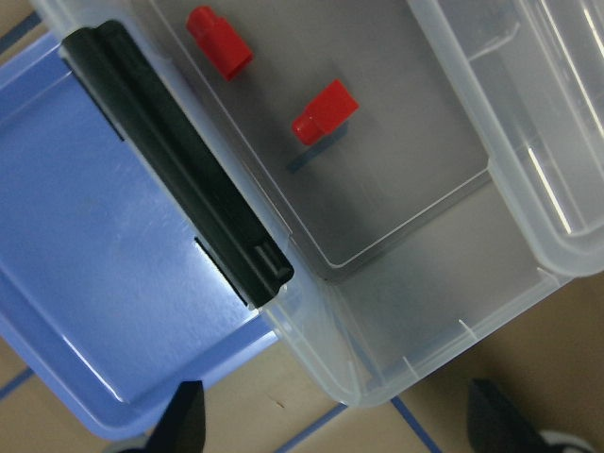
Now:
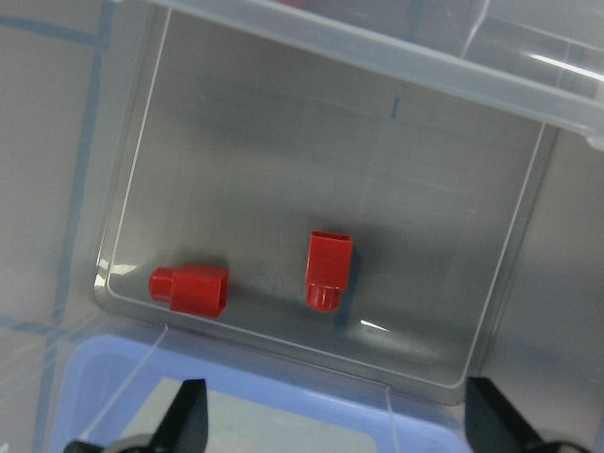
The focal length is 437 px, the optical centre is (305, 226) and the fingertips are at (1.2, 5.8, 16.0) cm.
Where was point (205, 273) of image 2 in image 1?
[238, 41]
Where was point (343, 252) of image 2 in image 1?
[348, 108]
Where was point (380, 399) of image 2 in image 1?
[281, 238]
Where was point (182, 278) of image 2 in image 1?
[220, 30]
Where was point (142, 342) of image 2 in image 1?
[151, 49]
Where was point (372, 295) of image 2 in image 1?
[332, 162]
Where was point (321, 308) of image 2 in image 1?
[300, 135]
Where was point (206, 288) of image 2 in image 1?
[235, 49]
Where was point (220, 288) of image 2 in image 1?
[241, 60]
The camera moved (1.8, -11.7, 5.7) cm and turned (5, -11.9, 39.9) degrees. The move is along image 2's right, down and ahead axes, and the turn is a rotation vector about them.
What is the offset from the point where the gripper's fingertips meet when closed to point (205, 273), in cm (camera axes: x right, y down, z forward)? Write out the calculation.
Same point in image 1: (238, 41)
Lens distortion: small
With the camera's turn undone = (238, 41) rotated by (-5, 11.9, -39.9) degrees = (239, 138)
Disparity in y = 138 - 273 = -135 px
Pixels from centre = 138 - 226 = -88 px
Depth = (focal length × move down - pixels from centre × move ahead) / disparity = (437 × (-11.7) - (-88) × 5.7) / (-135) = (-5112.9 - (-501.6)) / (-135) = -4611.3 / (-135) = 34.2 cm
Right of the camera = (x - centre x) × depth / focal length = (205 - 305) × 34.2 / 437 = -7.8 cm
Down from the camera = (y - centre y) × depth / focal length = (273 - 226) × 34.2 / 437 = 3.7 cm
Offset = (right, down, depth) - fingertips = (-7.8, 3.7, 34.2) - (1.2, 5.8, 16.0) = (-9.0, -2.1, 18.2) cm
Would the fingertips close on that exact spot? no
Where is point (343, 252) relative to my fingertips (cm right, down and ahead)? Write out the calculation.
Same point in image 1: (348, 108)
Lens distortion: small
With the camera's turn undone = (348, 108) rotated by (-5, 11.9, -39.9) degrees = (359, 113)
Disparity in y = 113 - 252 = -139 px
Pixels from centre = 113 - 226 = -113 px
Depth = (focal length × move down - pixels from centre × move ahead) / disparity = (437 × (-11.7) - (-113) × 5.7) / (-139) = (-5112.9 - (-644.1)) / (-139) = -4468.8 / (-139) = 32.1 cm
Right of the camera = (x - centre x) × depth / focal length = (343 - 305) × 32.1 / 437 = 2.8 cm
Down from the camera = (y - centre y) × depth / focal length = (252 - 226) × 32.1 / 437 = 1.9 cm
Offset = (right, down, depth) - fingertips = (2.8, 1.9, 32.1) - (1.2, 5.8, 16.0) = (1.6, -3.9, 16.1) cm
Would the fingertips close on that exact spot? no
